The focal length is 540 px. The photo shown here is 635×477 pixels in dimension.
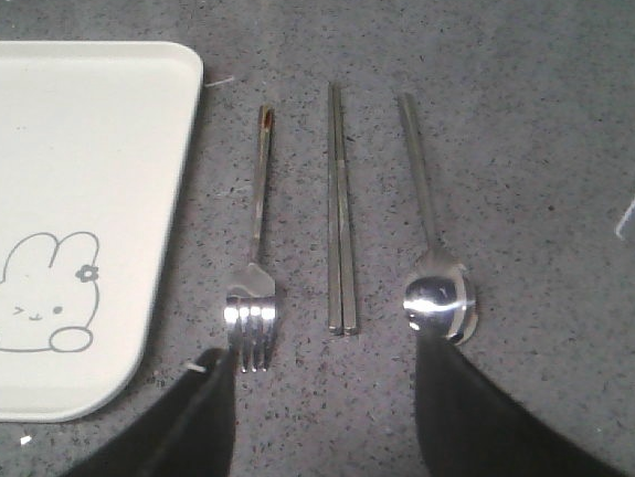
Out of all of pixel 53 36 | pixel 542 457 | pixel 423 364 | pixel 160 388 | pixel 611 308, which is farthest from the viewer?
pixel 53 36

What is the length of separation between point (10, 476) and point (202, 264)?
125 mm

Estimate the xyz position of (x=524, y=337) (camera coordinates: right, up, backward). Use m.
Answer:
(0.099, -0.048, -0.264)

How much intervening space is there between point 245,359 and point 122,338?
6.1cm

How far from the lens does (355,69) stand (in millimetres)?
389

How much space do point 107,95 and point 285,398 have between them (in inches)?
9.67

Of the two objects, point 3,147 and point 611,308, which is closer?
point 611,308

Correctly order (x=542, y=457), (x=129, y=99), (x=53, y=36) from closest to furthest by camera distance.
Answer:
(x=542, y=457) < (x=129, y=99) < (x=53, y=36)

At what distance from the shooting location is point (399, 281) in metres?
0.284

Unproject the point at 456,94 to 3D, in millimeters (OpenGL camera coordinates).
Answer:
(94, 98, -370)

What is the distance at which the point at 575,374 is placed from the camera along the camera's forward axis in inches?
9.93

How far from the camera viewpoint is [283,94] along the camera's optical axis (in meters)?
0.373

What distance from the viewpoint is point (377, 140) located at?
345 mm

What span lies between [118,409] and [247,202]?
13.0cm

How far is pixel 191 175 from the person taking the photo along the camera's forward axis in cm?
33.0

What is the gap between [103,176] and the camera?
12.89 inches

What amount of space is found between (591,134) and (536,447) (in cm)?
32.1

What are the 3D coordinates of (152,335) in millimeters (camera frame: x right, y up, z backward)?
(-81, -47, -267)

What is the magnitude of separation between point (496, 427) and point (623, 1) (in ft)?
1.538

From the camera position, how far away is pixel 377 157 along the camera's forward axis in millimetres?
337

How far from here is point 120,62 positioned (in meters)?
0.390

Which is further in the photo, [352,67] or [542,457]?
[352,67]
